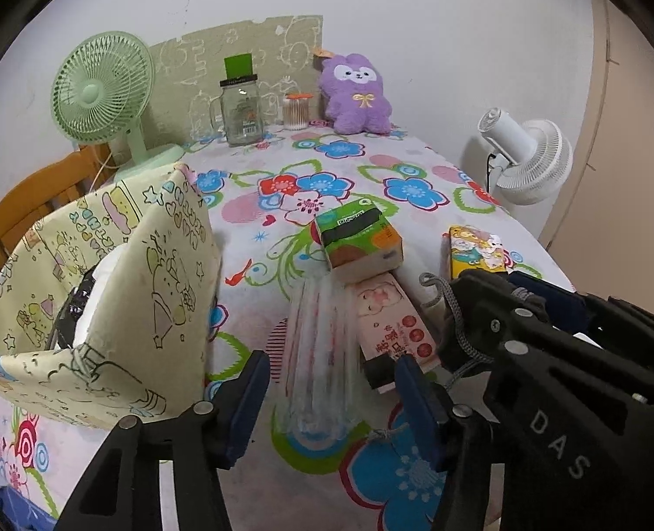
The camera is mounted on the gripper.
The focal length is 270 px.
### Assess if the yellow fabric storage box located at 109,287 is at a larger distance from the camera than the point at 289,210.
no

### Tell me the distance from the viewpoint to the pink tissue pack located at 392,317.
164 mm

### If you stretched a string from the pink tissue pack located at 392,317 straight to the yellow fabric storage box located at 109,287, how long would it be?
153 mm

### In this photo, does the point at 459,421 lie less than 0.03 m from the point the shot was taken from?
no

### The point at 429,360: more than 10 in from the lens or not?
no

